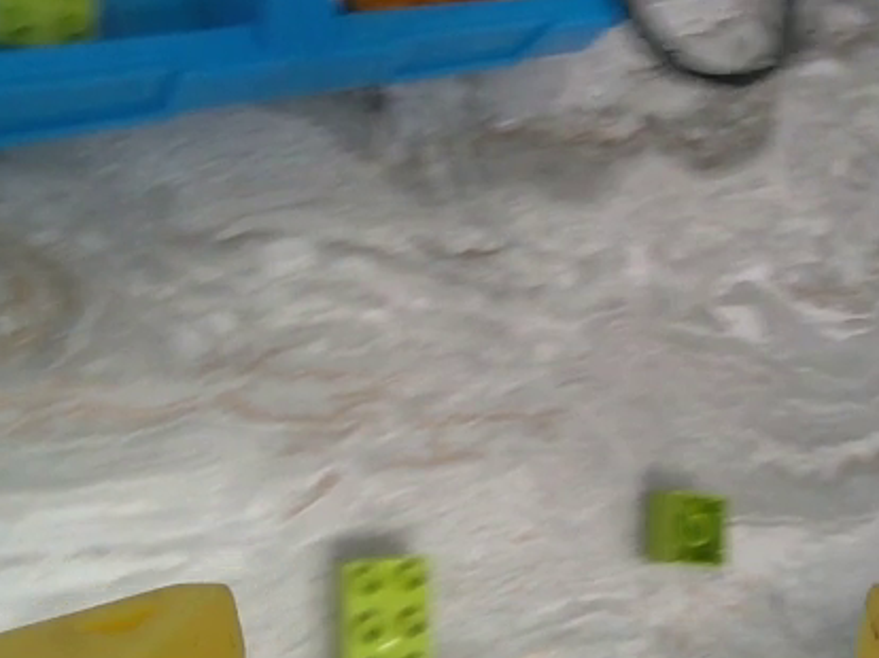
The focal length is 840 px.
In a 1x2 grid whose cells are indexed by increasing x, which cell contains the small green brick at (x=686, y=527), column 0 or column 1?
column 1
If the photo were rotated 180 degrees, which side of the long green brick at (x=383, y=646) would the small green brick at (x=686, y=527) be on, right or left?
left
